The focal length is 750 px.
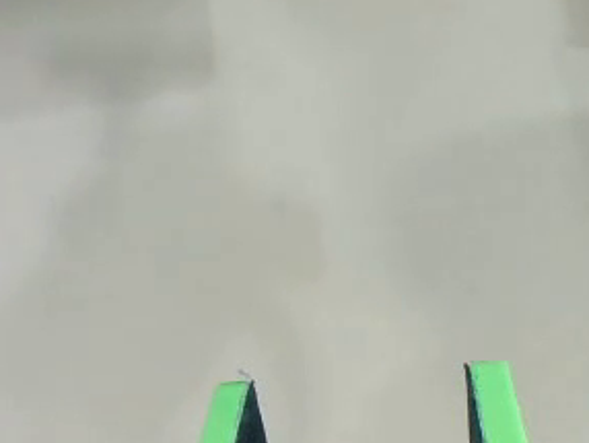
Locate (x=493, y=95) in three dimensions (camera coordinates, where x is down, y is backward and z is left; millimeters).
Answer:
(-71, -407, -111)

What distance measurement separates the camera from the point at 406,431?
0.419 m

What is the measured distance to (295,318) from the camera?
0.396m

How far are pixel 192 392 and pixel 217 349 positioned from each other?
27mm

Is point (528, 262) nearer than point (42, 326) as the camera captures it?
No

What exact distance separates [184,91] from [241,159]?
0.149 ft

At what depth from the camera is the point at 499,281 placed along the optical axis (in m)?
0.421

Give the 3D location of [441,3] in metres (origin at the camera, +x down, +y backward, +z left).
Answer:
(-0.120, -0.394, -0.080)

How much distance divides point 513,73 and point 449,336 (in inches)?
6.12

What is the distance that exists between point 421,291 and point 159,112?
0.172 m

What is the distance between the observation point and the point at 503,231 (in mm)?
418

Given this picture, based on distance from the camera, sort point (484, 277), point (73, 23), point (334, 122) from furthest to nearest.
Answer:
point (484, 277) → point (334, 122) → point (73, 23)

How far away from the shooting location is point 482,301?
420mm

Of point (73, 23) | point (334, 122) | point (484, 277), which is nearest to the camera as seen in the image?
point (73, 23)

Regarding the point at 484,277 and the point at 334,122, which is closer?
the point at 334,122

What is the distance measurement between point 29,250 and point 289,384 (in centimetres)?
15.4

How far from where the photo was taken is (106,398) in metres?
0.378

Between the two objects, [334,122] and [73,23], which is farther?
[334,122]

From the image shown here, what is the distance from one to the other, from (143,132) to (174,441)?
164 mm

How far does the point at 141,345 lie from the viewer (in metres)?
0.379

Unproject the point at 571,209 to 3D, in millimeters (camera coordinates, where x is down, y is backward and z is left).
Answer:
(-7, -427, -165)

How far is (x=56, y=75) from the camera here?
1.163ft

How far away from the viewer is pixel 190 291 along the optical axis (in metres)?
0.382
